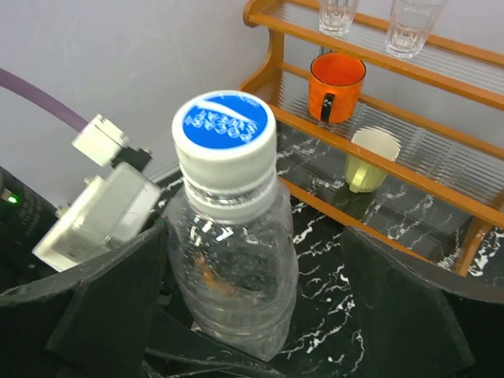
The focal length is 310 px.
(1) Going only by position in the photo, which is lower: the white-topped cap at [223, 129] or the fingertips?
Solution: the fingertips
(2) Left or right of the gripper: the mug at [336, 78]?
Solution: right
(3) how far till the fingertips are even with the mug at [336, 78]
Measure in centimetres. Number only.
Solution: 38.8
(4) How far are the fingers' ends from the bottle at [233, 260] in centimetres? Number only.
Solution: 2.9
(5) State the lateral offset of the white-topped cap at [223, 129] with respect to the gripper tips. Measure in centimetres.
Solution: left 0.7
